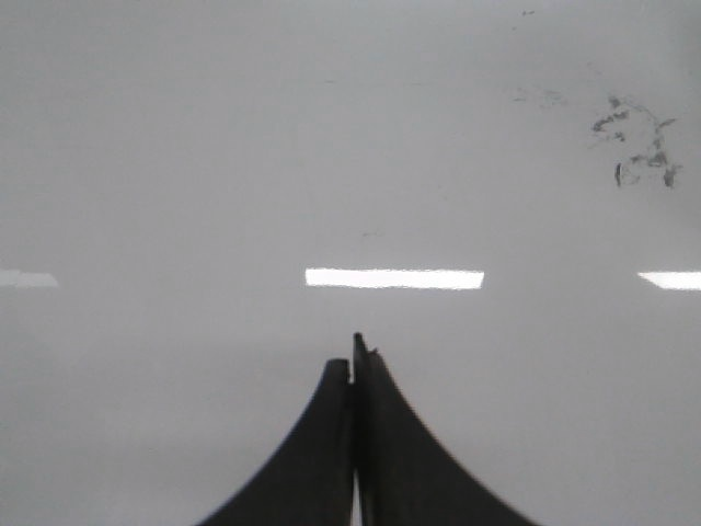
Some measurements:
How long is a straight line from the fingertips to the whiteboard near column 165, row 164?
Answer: Right now, the whiteboard near column 165, row 164 is 0.27 m from the gripper tips.
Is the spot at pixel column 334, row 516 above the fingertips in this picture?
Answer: No.
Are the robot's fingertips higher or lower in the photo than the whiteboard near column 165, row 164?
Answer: In the photo, the robot's fingertips appear lower than the whiteboard near column 165, row 164.
